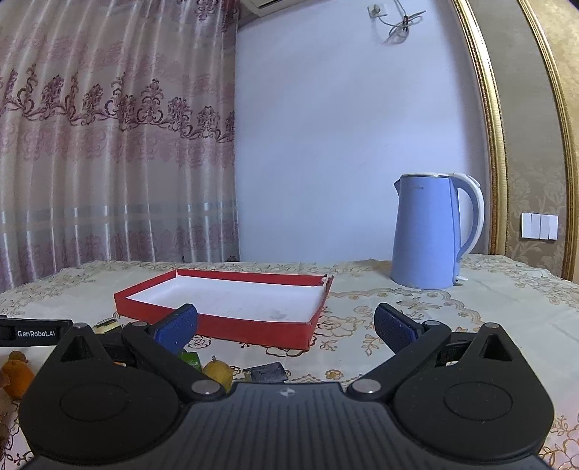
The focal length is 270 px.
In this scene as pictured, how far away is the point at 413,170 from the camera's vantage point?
1.03 metres

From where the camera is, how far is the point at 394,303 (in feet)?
1.41

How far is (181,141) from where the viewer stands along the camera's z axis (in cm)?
118.2

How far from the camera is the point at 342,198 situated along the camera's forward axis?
1190mm

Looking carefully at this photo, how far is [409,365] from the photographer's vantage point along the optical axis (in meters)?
0.06

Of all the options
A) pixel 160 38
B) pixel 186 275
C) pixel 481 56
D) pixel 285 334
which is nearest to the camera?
pixel 285 334

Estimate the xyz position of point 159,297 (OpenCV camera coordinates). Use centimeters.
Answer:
(-24.5, 11.6, 46.6)

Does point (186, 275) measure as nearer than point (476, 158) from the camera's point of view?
Yes

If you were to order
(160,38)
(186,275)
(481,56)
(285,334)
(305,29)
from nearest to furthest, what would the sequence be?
(285,334)
(186,275)
(481,56)
(160,38)
(305,29)

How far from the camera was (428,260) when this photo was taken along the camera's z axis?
49.0cm

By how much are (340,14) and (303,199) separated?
101.9 cm

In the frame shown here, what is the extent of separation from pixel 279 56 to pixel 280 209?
2.759ft

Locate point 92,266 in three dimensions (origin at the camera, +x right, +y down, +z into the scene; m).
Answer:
(-0.592, 0.091, 0.670)

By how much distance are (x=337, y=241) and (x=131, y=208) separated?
0.91 m

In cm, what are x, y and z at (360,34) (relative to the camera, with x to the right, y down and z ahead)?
(34.5, -96.6, 103.3)

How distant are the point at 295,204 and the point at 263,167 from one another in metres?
0.26

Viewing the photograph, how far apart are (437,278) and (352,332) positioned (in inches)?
10.21

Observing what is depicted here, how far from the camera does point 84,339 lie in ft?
0.22

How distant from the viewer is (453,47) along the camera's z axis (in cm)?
83.2

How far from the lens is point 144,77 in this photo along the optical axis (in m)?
0.94

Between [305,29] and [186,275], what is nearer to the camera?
[186,275]

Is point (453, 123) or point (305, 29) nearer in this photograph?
point (453, 123)

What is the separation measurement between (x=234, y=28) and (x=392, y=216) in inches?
57.94
